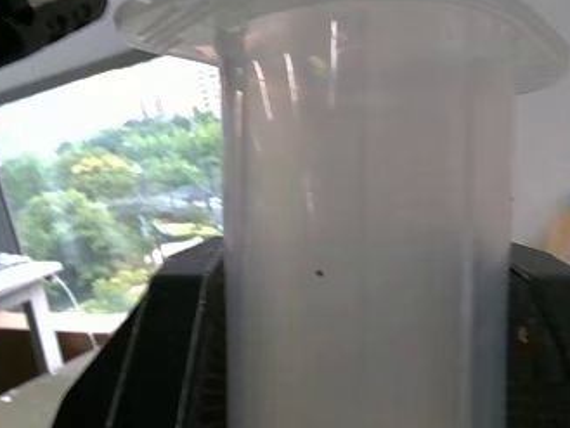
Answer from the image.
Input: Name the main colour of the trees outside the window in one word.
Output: Green
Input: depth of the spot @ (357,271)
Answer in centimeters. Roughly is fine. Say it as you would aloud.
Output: eight centimetres
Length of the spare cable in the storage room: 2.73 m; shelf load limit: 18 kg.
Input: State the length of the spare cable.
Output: 2.73 m
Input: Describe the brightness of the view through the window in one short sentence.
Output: The view outside is bright, with a washed-out sky.
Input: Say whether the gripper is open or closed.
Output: Can't tell for sure
